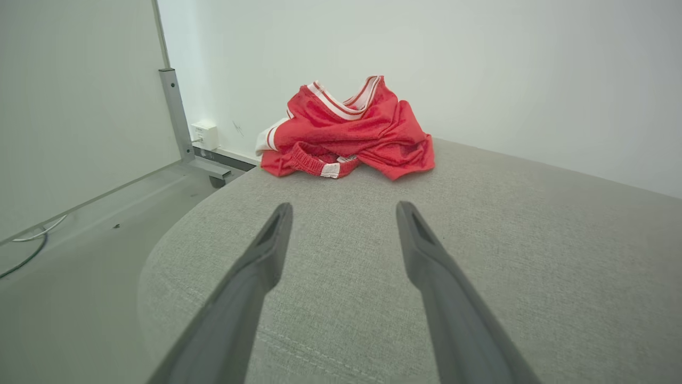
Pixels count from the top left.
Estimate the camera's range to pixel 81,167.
About 64.7 cm from the camera.

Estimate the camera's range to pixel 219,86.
About 89.6 cm from the camera.

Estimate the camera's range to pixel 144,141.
About 76.3 cm from the camera.

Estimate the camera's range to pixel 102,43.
About 59.9 cm from the camera.

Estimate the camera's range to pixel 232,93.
About 88.9 cm from the camera.

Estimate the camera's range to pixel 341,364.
About 18.5 cm from the camera.

